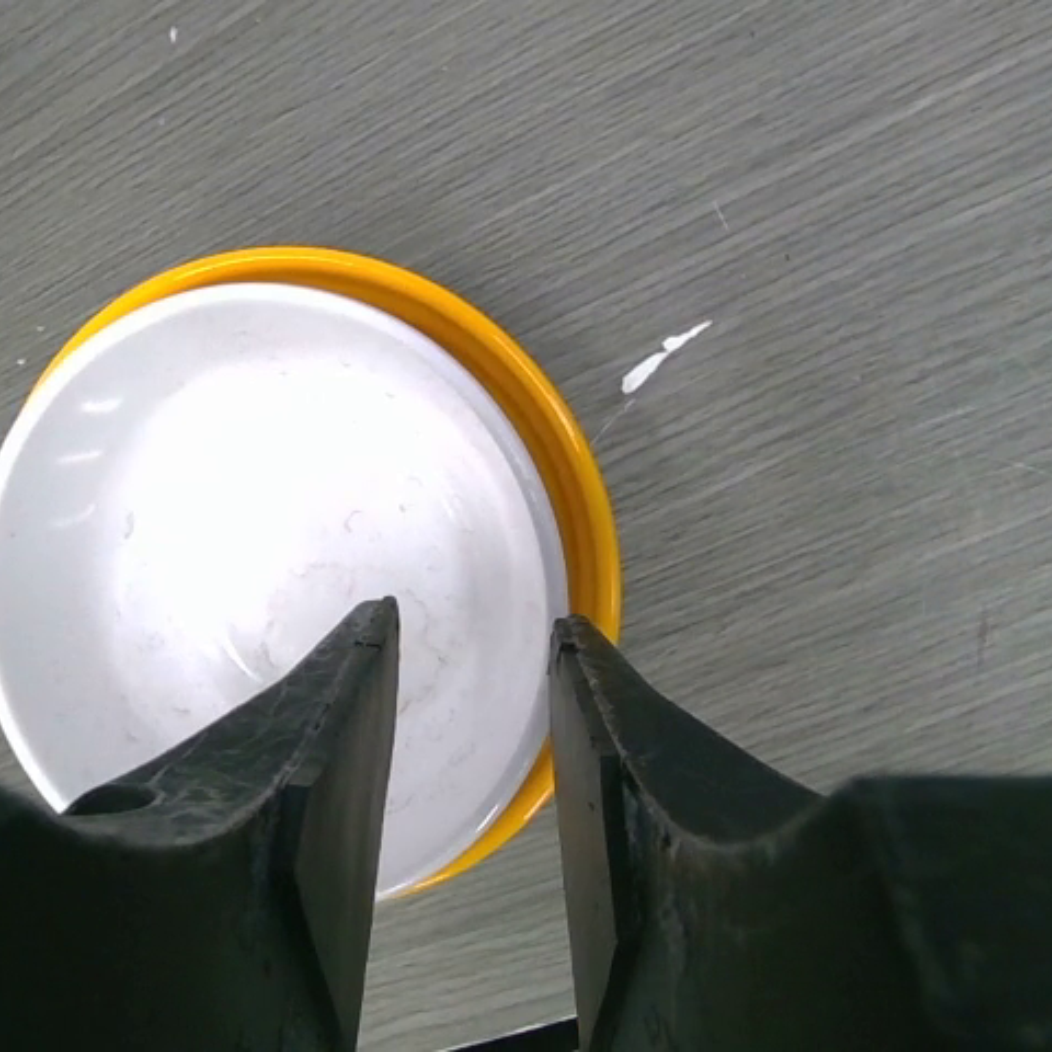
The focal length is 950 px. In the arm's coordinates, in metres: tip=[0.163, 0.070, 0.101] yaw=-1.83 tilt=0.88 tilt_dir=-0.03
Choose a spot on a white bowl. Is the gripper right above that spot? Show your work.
White bowl: at (261, 470)
Spot straight below the gripper: (491, 626)
Error right in the picture ~ -0.045 m
Error up in the picture ~ 0.026 m
Picture right, in the arm's axes = (cos(yaw), sin(yaw)) = (cos(-1.83), sin(-1.83)) = (-0.256, -0.967)
Picture up, in the arm's axes = (-sin(yaw), cos(yaw)) = (0.967, -0.256)
Move = error right * picture right + error up * picture up = -0.045 * (-0.256, -0.967) + 0.026 * (0.967, -0.256) = (0.037, 0.037) m
New position = tip + move = (0.163, 0.070) + (0.037, 0.037) = (0.200, 0.107) m
Length of the move = sqrt(0.037**2 + 0.037**2) = 0.052 m
Lined up (within 0.02 m)? 0.052 >= 0.02, so no
